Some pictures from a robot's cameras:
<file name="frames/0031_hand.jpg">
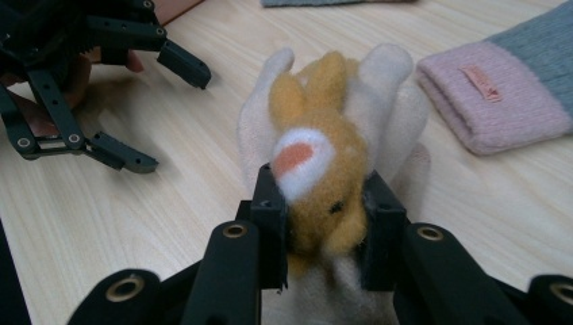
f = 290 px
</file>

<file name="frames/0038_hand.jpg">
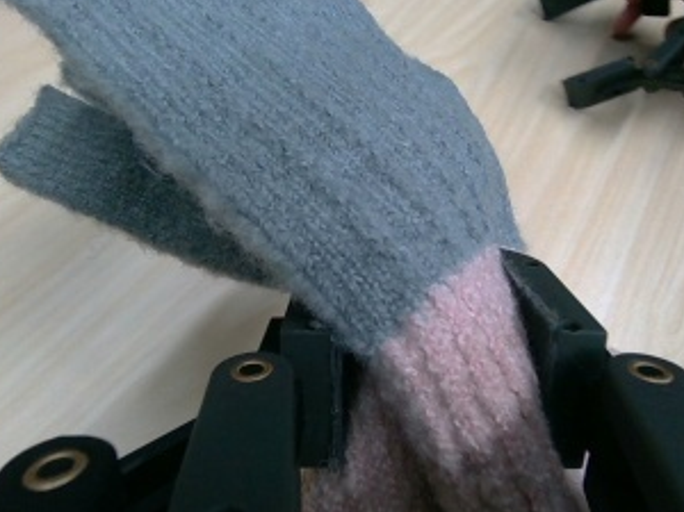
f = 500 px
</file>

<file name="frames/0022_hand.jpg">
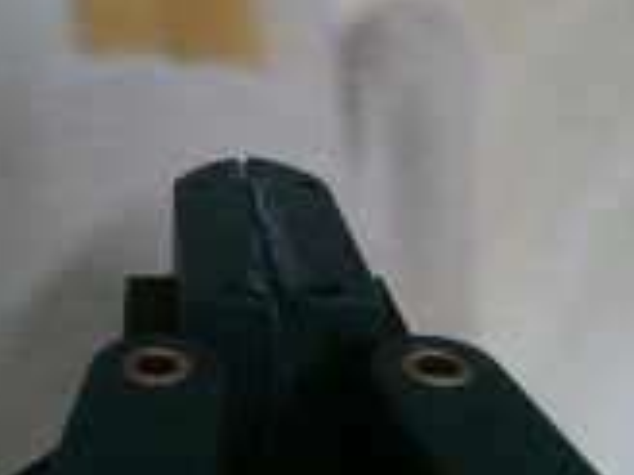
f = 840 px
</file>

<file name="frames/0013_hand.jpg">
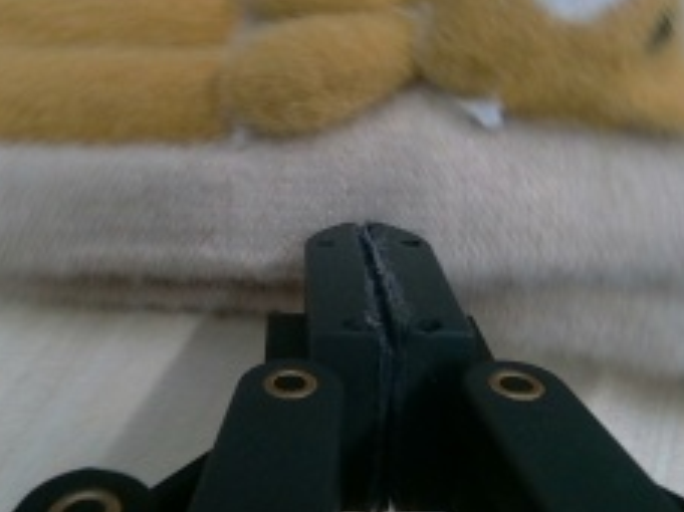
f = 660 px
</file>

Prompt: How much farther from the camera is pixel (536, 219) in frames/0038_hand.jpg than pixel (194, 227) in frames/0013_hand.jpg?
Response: 15 cm.

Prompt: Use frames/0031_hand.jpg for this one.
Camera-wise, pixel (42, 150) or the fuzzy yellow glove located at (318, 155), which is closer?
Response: The fuzzy yellow glove located at (318, 155).

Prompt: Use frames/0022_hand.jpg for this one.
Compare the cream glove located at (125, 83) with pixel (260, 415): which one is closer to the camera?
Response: Pixel (260, 415).

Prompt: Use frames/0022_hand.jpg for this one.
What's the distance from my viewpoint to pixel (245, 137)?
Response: 17 cm.

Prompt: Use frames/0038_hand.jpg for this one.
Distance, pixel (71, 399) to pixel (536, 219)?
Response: 23 cm.

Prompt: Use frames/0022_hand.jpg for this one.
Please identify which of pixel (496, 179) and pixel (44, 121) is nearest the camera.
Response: Pixel (44, 121).

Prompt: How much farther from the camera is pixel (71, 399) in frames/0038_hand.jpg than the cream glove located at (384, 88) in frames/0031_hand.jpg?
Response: 7 cm.

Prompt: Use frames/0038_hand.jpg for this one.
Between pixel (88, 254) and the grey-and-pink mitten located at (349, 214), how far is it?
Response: 17 cm.

